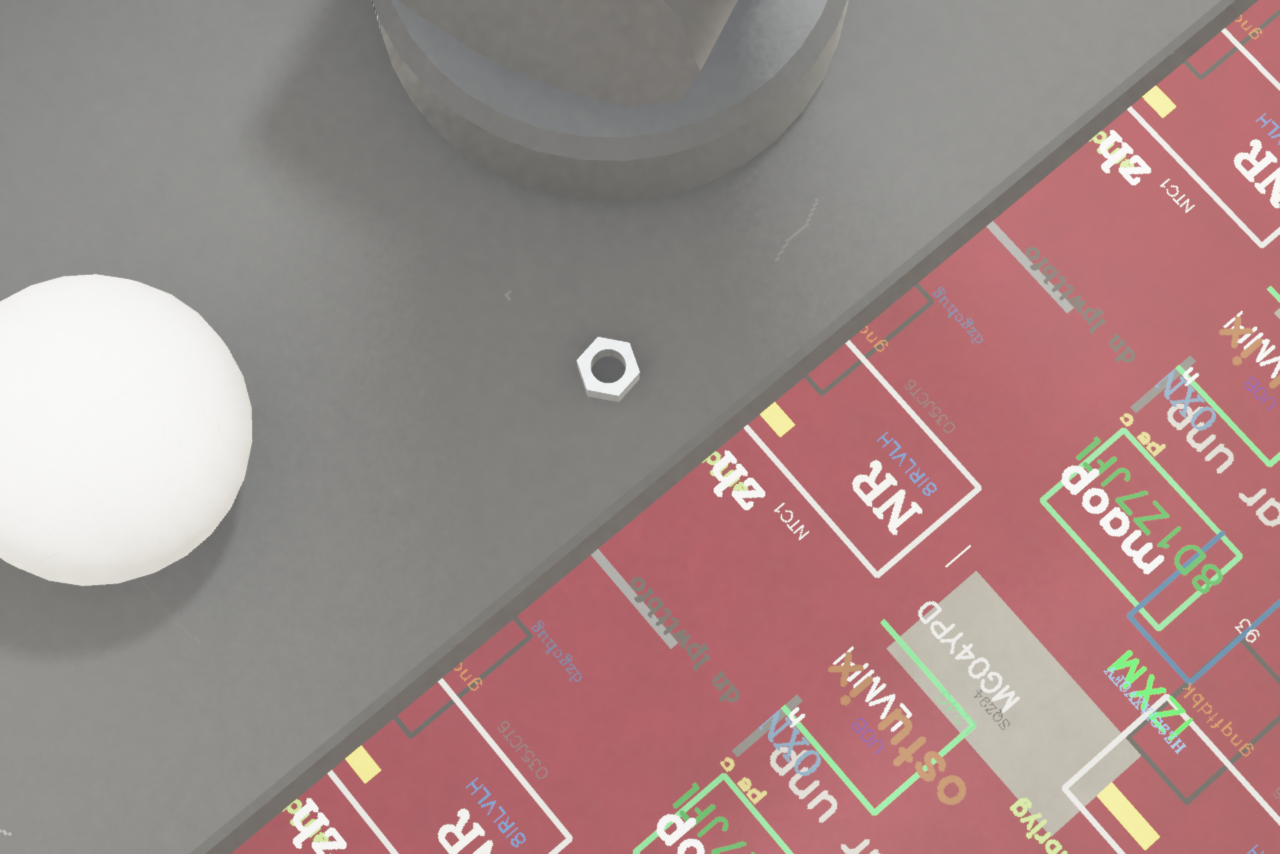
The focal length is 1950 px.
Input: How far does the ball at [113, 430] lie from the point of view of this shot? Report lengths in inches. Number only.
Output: 15
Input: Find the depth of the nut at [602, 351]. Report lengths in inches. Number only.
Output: 18
